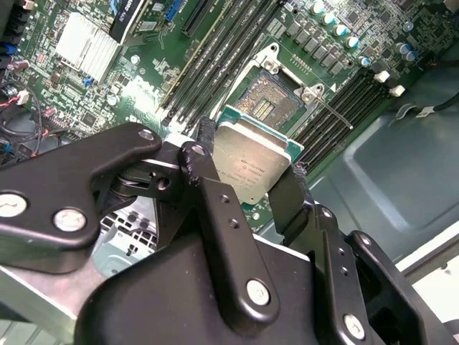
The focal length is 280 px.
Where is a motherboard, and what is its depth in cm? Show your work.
Location: (313, 68)
Edge pixels: (34, 90), (406, 90)
Span in the image = 406 − 34 = 372 px
Actual span ≈ 34.3 cm
Distance = focal length × actual span ÷ span in the image = 280 × 34.3 ÷ 372 = 25.8 cm
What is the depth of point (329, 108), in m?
0.24
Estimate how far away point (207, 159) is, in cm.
10.9
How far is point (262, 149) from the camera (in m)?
0.14
